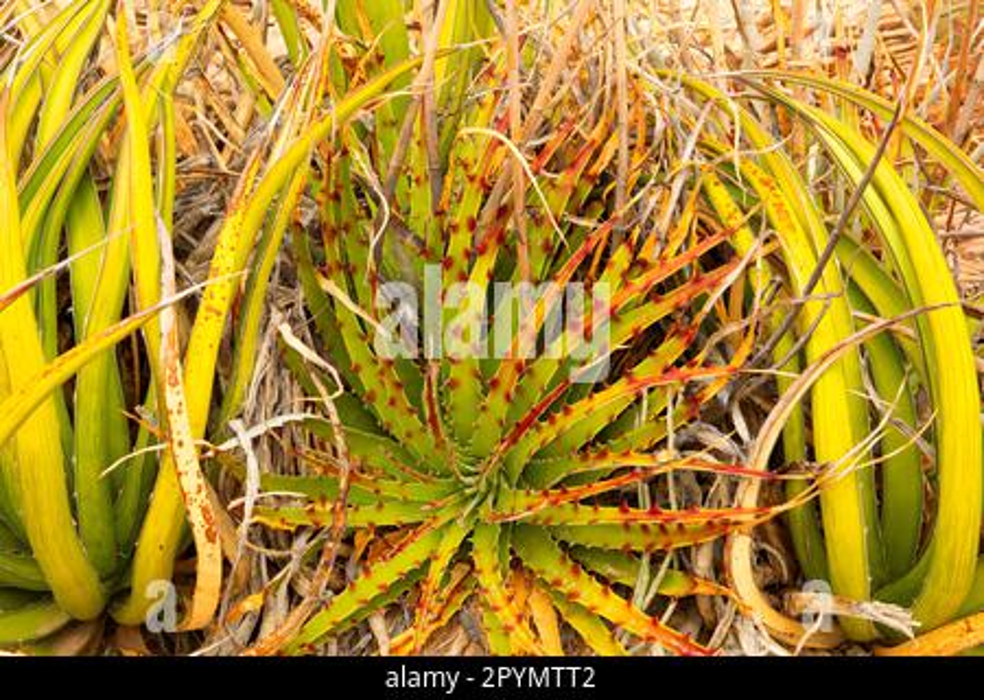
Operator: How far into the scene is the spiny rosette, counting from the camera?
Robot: 1.87 m
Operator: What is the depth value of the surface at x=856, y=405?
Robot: 1.89 m
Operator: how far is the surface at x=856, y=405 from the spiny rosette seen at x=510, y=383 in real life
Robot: 0.36 m
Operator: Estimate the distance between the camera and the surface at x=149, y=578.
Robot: 1.91 m
